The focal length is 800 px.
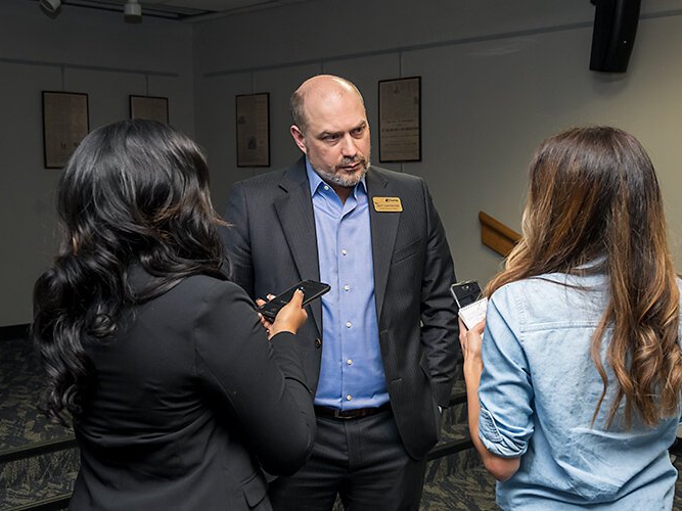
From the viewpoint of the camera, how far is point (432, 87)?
571cm

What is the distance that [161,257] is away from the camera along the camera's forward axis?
1248 millimetres

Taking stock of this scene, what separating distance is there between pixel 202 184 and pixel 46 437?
10.2 ft

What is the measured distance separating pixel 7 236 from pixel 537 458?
19.3 feet

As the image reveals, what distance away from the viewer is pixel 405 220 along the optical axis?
221 cm

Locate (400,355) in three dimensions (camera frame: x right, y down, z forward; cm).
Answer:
(16, 26, 212)

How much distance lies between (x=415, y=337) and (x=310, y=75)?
468 cm

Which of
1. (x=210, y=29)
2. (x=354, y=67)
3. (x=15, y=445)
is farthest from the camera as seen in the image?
(x=210, y=29)

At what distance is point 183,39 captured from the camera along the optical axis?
24.6ft

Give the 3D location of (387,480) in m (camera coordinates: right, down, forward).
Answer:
(0.12, 0.59, 2.11)

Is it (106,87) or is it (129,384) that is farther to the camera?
(106,87)

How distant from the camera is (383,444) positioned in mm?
2102

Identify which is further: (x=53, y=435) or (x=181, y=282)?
(x=53, y=435)

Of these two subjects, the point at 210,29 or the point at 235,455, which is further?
the point at 210,29

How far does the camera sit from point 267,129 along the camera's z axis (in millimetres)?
6914

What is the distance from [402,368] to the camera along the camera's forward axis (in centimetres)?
212

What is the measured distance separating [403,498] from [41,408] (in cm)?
106

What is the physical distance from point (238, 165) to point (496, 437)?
6.09 m

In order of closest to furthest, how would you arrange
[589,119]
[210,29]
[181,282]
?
[181,282] < [589,119] < [210,29]

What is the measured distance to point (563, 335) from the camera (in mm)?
1314

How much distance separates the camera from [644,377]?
4.21ft

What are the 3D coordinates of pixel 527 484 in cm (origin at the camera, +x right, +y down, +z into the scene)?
(32, 40, 139)

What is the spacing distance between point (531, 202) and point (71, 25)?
6.26m
